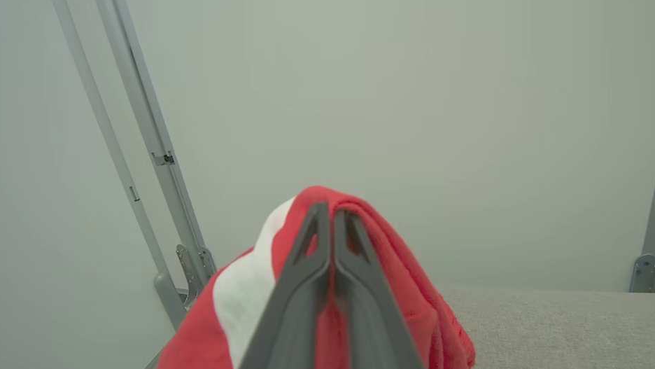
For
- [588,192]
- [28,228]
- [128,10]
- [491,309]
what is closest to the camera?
[491,309]

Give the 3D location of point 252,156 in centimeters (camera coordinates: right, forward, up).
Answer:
(-16.7, 76.2, 6.3)

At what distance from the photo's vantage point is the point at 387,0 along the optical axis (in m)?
0.575

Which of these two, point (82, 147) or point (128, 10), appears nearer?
point (82, 147)

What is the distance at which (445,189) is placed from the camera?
0.664m

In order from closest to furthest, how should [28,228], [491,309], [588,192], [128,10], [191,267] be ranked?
[491,309], [28,228], [588,192], [128,10], [191,267]

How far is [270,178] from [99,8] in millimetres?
482

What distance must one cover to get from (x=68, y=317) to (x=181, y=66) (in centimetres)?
53.1

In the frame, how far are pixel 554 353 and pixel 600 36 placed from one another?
47.2 cm

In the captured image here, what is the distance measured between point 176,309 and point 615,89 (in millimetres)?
973

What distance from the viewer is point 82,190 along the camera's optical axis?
62.3cm

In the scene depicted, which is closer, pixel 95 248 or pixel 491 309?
pixel 491 309

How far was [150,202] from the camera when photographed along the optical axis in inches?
30.79

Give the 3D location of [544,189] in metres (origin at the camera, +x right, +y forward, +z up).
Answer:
(0.387, 0.612, -0.009)

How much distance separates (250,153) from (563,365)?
0.644 metres

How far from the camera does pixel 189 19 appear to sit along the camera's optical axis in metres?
0.679

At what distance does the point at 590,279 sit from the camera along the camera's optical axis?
2.118ft

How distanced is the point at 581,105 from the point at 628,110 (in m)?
0.067

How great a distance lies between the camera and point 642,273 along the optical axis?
0.608 meters

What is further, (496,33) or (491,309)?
(496,33)

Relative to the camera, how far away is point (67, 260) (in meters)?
0.587

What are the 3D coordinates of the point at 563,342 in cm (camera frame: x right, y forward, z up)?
(22.4, 31.6, -15.0)

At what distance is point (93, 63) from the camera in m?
0.655
